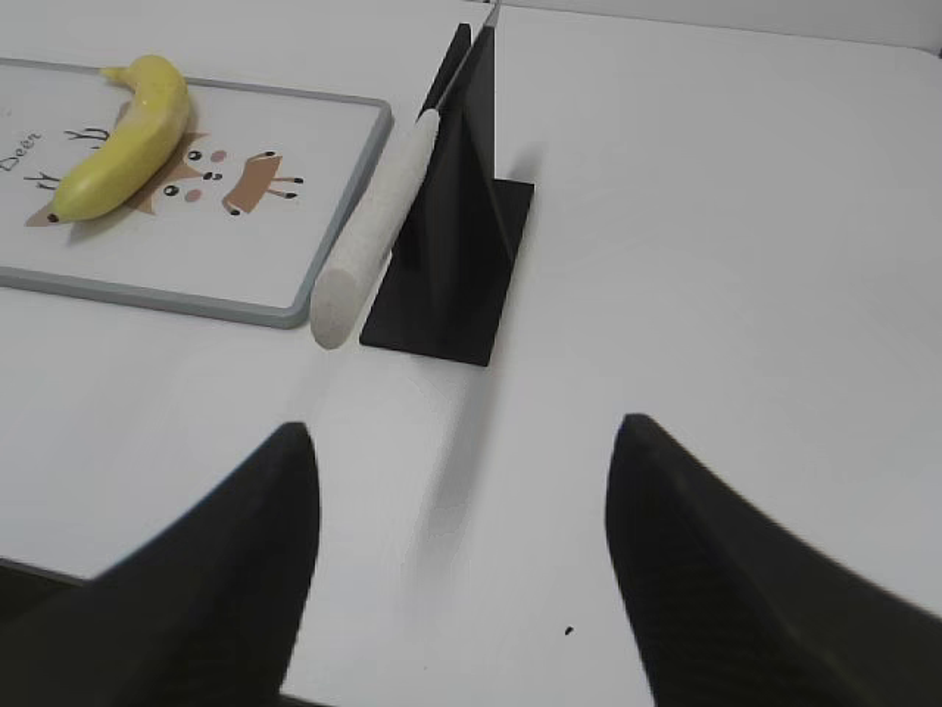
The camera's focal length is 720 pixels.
Could you tell me how far to the left or right the black stand near (x=443, y=290) is from the fingers? Measure in m. Answer in JSON. Use signs: + is right.
Answer: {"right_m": -0.008}
Robot, how far forward along the gripper's axis is the black stand near (x=443, y=290) from your fingertips? Measure in m. Answer in JSON.
Answer: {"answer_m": 0.267}
